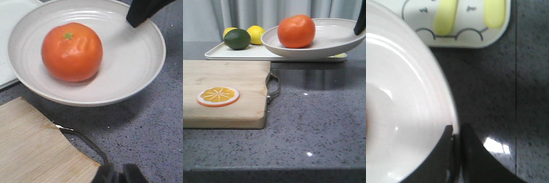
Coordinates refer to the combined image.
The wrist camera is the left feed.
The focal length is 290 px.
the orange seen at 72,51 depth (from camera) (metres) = 0.329
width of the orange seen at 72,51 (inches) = 2.8
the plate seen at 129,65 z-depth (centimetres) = 38.5
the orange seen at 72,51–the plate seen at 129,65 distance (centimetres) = 8.7
